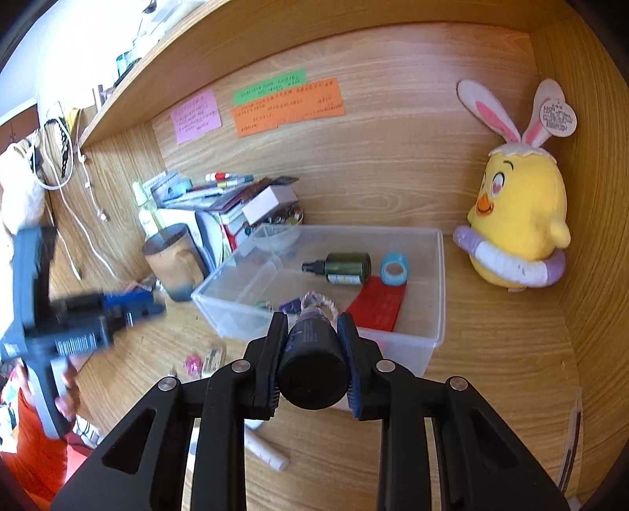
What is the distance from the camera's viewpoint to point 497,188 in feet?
0.66

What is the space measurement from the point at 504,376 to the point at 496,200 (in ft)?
0.61

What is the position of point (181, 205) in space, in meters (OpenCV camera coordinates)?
(-0.232, -0.101, 0.387)

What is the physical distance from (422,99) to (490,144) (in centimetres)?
12.0

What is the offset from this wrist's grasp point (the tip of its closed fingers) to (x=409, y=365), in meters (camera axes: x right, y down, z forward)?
(0.084, 0.053, 0.054)

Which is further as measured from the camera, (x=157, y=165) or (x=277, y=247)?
(x=157, y=165)

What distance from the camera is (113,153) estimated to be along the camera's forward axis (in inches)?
14.72

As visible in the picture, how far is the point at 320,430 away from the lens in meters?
0.18

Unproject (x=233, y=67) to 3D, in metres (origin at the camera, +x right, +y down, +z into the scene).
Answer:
(-0.125, -0.317, 0.286)

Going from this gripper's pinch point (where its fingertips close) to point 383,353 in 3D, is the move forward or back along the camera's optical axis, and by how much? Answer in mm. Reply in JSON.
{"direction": "forward", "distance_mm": 55}

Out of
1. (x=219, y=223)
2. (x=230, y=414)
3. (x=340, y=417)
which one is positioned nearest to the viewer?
(x=230, y=414)

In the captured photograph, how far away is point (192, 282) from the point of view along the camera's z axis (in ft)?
1.21

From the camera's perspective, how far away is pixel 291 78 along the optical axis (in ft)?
1.01

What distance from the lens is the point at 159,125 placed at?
17.48 inches

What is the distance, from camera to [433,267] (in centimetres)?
28.5

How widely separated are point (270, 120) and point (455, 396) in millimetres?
440

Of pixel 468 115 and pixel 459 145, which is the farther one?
pixel 459 145

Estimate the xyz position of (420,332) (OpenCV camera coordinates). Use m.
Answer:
(0.119, 0.077, 0.237)

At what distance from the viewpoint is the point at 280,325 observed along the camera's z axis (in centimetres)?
10.2

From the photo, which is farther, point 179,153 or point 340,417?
point 179,153

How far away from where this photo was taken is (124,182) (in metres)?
0.42

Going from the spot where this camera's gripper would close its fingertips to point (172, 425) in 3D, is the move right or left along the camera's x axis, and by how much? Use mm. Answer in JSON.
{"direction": "left", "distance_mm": 39}

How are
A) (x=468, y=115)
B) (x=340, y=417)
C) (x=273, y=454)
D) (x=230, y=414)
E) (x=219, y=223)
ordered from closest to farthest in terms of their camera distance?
(x=230, y=414), (x=273, y=454), (x=340, y=417), (x=468, y=115), (x=219, y=223)

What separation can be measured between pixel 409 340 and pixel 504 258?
0.14 m

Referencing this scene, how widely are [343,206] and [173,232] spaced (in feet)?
0.97

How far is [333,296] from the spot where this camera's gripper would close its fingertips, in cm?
18.9

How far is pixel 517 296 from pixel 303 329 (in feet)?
0.98
